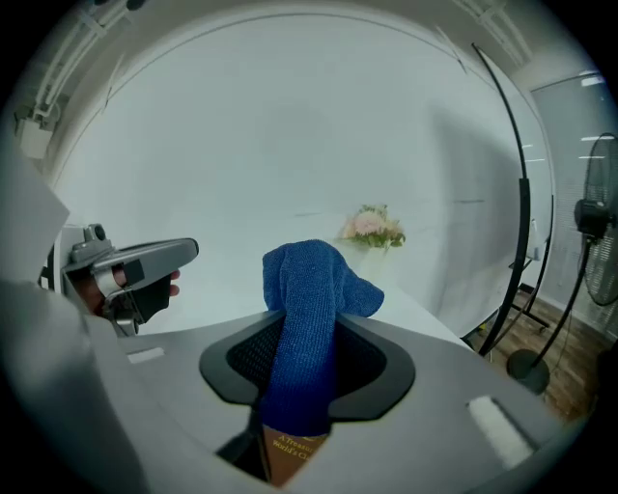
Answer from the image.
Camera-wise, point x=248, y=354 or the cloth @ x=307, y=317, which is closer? point x=248, y=354
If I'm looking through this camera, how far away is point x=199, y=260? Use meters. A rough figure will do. 0.45 m
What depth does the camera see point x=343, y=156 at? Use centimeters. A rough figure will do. 41 cm
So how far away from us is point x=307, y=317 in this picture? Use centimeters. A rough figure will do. 9 cm
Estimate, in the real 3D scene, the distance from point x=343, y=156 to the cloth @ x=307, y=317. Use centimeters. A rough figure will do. 47 cm
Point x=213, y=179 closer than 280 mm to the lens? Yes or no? no
